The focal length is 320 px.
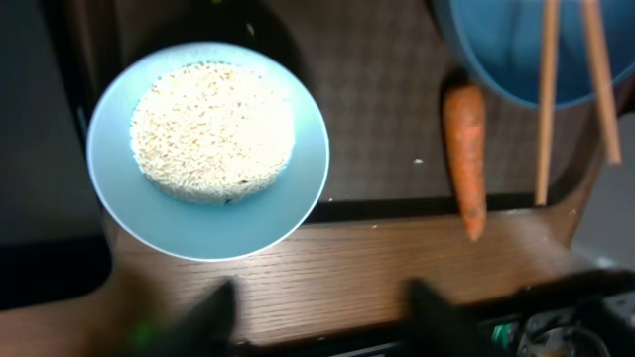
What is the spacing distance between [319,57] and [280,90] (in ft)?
0.12

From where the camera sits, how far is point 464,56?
19.3cm

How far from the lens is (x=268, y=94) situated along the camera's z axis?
0.637 feet

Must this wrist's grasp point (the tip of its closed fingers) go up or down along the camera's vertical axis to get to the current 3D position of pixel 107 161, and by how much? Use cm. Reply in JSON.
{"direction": "up", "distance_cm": 4.3}

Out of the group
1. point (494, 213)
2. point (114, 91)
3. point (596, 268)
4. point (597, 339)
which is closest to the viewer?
point (114, 91)

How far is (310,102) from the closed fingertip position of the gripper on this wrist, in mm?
110

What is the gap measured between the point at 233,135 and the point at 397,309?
0.493 ft

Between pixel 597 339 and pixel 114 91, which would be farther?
pixel 597 339

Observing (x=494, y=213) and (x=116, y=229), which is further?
(x=494, y=213)

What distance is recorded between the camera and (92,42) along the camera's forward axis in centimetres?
16.8

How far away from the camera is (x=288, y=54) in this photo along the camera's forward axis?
0.20 m

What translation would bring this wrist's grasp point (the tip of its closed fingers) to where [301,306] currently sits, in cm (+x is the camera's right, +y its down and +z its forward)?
(-1.6, 8.0, 19.1)

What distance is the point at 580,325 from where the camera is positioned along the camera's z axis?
15.04 inches

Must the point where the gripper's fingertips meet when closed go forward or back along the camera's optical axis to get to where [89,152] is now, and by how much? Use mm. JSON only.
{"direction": "forward", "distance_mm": 51}

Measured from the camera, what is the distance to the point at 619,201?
0.32 meters

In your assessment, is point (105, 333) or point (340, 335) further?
point (340, 335)

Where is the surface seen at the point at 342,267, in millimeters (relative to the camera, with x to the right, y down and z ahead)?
(20, 77, 282)

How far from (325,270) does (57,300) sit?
19.4 centimetres

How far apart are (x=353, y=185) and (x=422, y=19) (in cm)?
12.7

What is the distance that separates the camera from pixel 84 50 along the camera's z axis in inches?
6.64

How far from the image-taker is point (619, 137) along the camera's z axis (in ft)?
1.04

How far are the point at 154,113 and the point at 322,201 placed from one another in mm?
130

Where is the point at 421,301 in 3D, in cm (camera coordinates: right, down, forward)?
(2.4, 2.9, 7.6)

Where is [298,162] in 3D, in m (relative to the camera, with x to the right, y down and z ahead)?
(-0.014, -0.011, 0.211)

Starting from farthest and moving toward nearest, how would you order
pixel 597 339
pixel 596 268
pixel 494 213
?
pixel 596 268 → pixel 597 339 → pixel 494 213

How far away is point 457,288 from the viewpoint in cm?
34.2
